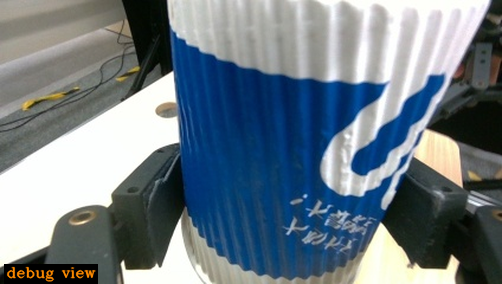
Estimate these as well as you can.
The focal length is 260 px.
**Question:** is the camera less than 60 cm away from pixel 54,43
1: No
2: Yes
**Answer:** 1

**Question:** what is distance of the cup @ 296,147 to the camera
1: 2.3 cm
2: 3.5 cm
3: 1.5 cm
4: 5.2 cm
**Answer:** 4

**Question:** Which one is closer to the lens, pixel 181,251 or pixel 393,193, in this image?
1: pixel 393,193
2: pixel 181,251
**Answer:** 1

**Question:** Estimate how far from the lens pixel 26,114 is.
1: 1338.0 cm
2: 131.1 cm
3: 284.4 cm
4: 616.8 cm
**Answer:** 2

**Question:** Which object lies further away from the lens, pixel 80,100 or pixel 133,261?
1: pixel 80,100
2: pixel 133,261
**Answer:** 1

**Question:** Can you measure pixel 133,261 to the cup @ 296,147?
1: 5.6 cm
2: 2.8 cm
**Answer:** 1

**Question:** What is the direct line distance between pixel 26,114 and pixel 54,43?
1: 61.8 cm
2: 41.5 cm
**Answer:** 2

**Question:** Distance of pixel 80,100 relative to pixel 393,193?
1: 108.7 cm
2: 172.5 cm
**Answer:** 2

